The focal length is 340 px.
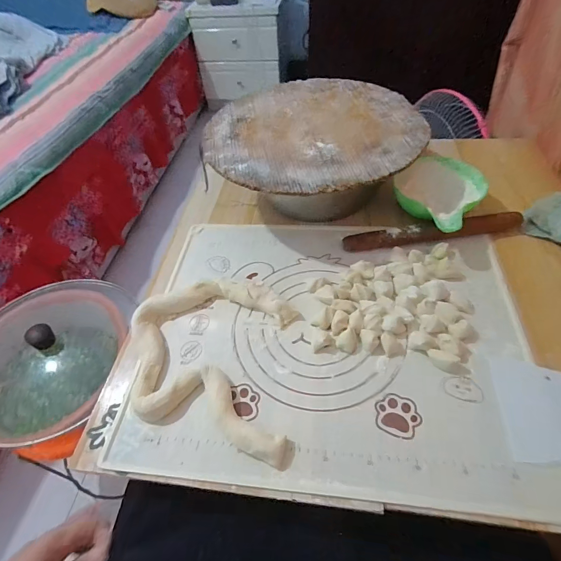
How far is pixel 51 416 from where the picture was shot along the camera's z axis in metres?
0.605

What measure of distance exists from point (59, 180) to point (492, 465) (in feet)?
3.894

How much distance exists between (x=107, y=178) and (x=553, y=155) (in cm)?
126.4

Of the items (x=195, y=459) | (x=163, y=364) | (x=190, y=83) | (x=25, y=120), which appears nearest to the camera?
(x=195, y=459)

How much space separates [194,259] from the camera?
587 mm

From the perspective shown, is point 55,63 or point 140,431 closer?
point 140,431

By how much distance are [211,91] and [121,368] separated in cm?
187.2

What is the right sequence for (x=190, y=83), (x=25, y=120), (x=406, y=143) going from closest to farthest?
1. (x=406, y=143)
2. (x=25, y=120)
3. (x=190, y=83)

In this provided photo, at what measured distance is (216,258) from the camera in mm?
582

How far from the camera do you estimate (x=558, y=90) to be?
2.074 feet

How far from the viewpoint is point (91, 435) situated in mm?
411

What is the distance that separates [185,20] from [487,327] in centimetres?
195.3

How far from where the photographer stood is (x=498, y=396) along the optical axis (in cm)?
40.0

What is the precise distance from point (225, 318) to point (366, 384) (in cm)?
21.2

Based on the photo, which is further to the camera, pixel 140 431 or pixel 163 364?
pixel 163 364

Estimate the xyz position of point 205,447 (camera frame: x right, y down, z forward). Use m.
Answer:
(-0.085, 0.190, 0.391)

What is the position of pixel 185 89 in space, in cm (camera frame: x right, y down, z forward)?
(-47.3, -95.3, 170.7)

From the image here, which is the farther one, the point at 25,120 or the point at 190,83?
the point at 190,83

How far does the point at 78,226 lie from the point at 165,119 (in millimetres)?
745

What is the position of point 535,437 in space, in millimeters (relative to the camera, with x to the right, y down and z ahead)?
(273, 168, 366)

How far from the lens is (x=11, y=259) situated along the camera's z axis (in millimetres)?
884

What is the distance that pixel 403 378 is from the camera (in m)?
0.422

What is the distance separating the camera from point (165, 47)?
150.6 centimetres
